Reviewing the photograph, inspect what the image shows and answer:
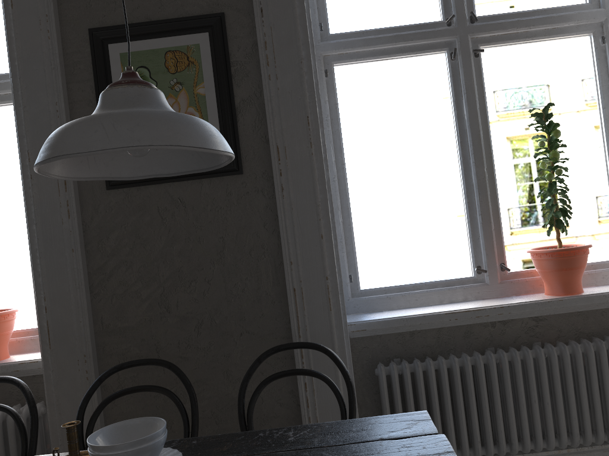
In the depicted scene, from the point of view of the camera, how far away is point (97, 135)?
888mm

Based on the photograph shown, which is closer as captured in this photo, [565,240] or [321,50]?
[321,50]

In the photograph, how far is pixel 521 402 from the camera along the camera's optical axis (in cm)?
209

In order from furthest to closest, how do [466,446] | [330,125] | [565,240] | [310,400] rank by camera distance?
[565,240]
[330,125]
[466,446]
[310,400]

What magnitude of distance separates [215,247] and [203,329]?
0.31 metres

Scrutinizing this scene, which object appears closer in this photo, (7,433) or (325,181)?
(325,181)

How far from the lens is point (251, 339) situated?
78.4 inches

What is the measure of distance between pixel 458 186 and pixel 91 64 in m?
4.60

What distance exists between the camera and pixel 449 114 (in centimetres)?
596

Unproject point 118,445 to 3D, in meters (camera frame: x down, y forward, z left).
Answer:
(0.49, 1.18, 0.47)

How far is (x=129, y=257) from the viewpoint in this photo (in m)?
2.00

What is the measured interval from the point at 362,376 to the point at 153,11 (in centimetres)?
167

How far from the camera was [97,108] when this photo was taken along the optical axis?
3.31ft

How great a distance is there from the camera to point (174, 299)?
199 cm

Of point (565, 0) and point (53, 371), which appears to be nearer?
point (53, 371)

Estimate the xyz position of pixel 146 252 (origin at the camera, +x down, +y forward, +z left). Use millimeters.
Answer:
(94, 1996, 687)

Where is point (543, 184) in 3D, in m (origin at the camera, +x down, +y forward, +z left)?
(-0.49, 5.94, -2.44)

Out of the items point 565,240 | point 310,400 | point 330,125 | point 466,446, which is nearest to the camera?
point 310,400

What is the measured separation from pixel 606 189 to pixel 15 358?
5.89 meters

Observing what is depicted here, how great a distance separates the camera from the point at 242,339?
199 centimetres

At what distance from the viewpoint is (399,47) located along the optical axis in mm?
2395

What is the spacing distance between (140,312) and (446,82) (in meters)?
4.88

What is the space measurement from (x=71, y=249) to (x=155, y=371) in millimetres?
558
